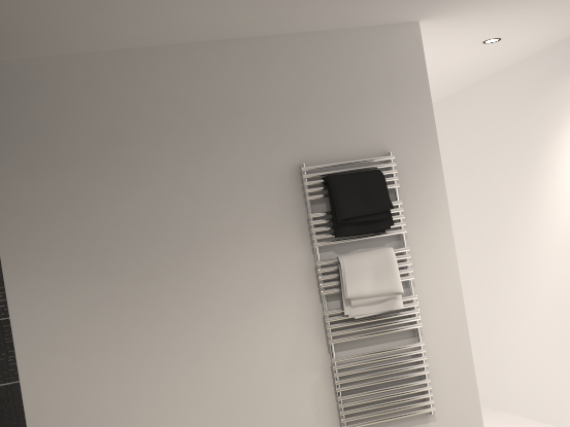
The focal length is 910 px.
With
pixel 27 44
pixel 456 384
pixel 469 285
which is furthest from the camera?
pixel 469 285

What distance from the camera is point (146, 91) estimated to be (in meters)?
4.20

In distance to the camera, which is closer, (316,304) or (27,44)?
(27,44)

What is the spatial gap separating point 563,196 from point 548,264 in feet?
1.78

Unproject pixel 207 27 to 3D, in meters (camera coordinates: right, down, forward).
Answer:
(-0.34, -0.82, 4.04)

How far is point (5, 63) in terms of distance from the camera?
4057mm

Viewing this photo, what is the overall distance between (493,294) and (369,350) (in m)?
2.91

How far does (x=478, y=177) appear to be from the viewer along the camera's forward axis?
6984mm

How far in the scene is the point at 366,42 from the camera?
14.7ft

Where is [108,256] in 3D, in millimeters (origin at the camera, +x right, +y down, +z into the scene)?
(-788, 194, 4092)

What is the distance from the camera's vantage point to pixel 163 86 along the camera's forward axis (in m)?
4.22

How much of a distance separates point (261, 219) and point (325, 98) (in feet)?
2.19

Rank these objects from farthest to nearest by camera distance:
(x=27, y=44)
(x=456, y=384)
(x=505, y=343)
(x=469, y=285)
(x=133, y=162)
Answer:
(x=469, y=285) > (x=505, y=343) > (x=456, y=384) > (x=133, y=162) > (x=27, y=44)

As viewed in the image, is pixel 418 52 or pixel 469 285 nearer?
pixel 418 52

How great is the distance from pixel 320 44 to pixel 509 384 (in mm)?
3646

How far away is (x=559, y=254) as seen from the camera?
6023 millimetres

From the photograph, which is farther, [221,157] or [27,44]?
[221,157]

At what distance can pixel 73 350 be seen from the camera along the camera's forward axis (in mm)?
4021

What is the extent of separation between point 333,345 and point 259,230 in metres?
0.64

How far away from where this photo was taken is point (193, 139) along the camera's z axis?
4.23 m

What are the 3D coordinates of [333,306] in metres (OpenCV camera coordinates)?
(0.23, 0.44, 4.33)

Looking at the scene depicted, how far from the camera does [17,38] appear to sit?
3.76 meters

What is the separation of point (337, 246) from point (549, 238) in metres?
2.32
